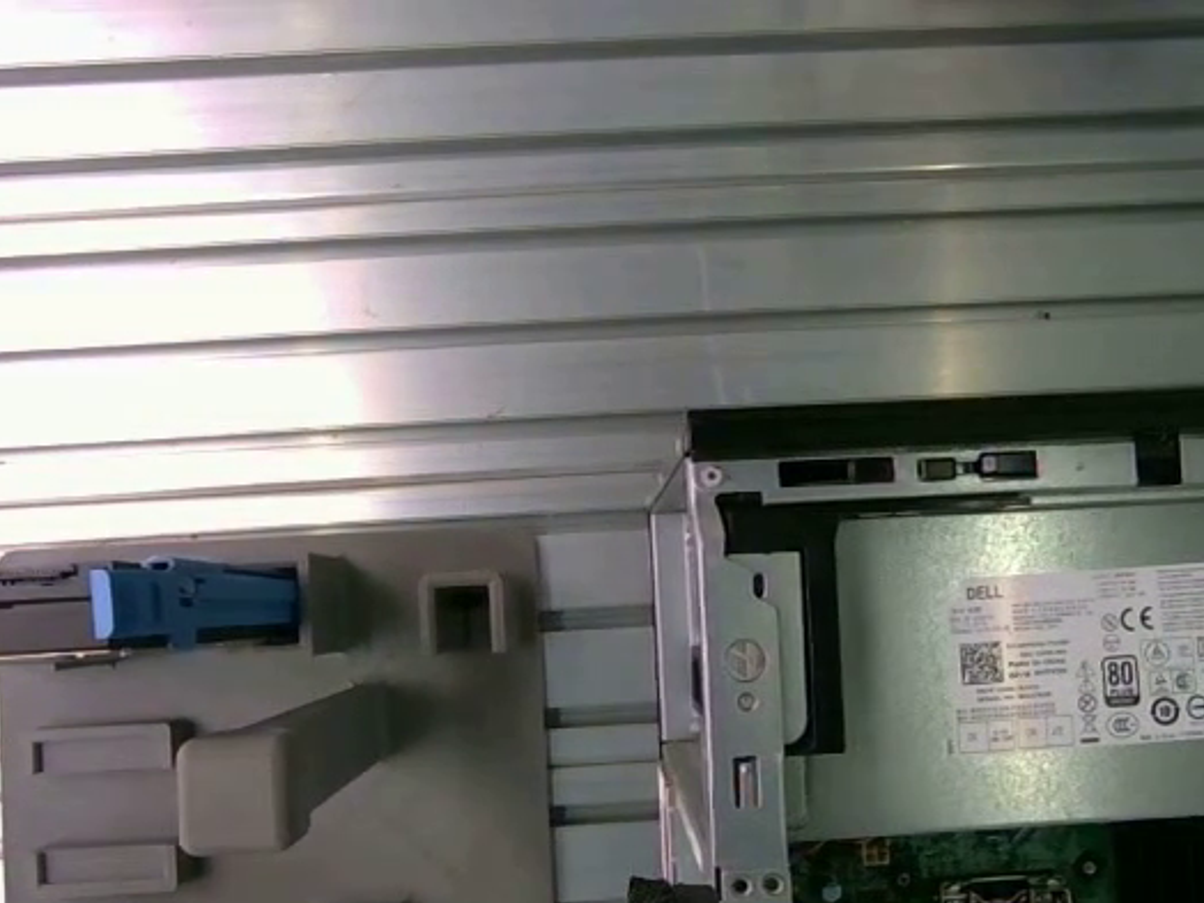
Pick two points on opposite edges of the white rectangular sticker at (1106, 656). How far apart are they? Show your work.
Real span ≈ 4.2 cm
Edge pixels: (1101, 569), (1112, 744)
Apparent span = √((1112 - 1101)² + (744 - 569)²) = 175 px
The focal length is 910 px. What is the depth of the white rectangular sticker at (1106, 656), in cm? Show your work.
Depth = focal length · real span / apparent span = 910 · 4.2 / 175 = 21.8 cm
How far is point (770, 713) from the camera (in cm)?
20.1
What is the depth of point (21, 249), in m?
0.373
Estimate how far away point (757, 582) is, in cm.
20.3
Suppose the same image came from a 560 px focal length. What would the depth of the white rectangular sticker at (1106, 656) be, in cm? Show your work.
Depth = focal length · real span / apparent span = 560 · 4.2 / 175 = 13.4 cm
